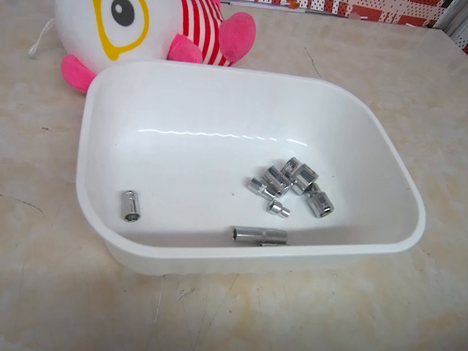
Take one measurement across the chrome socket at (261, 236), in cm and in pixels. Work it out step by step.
True span ≈ 4.9 cm
Opposite edges: (232, 233), (287, 239)
Apparent span = sqrt((287 - 232)^2 + (239 - 233)^2) = 55 px
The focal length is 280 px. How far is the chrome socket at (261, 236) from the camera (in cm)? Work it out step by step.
Distance from the camera = focal length * true span / apparent span = 280 * 4.9 / 55 = 24.9 cm
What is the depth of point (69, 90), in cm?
29.3
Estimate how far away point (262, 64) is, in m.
0.39
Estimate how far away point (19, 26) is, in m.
0.33
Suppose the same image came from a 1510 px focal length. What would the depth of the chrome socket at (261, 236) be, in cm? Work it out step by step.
Distance from the camera = focal length * true span / apparent span = 1510 * 4.9 / 55 = 134.5 cm
